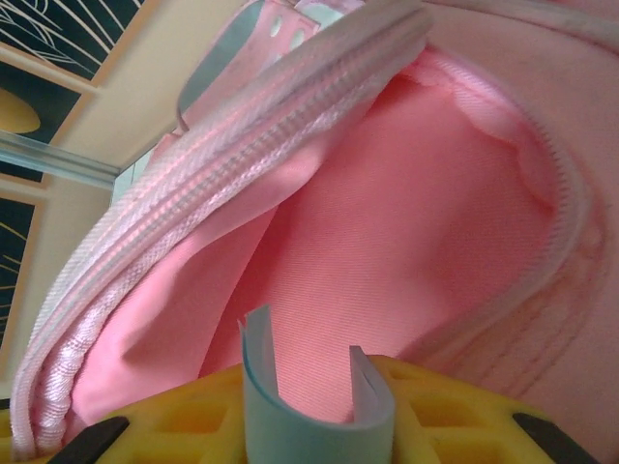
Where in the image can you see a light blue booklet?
(319, 425)

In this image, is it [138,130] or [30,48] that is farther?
[138,130]

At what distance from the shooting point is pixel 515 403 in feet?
0.216

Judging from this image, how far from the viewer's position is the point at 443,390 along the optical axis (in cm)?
7.1

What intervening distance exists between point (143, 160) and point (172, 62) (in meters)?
0.212

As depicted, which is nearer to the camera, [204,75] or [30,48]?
[204,75]

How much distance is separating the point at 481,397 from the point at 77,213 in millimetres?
840

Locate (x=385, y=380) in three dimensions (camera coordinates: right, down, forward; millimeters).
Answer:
(15, 29, 76)

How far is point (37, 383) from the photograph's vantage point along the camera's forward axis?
0.093 metres

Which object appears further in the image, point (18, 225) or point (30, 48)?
point (18, 225)

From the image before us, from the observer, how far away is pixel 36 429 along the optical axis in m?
0.100

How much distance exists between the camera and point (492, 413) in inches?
2.47

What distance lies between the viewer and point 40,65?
0.504 m

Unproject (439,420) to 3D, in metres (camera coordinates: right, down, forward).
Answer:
(0.024, 0.034, 0.071)

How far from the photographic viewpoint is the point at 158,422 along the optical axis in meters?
0.064

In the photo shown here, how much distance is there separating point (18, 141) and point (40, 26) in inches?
12.96

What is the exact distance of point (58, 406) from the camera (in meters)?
0.098

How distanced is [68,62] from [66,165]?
11.85 inches
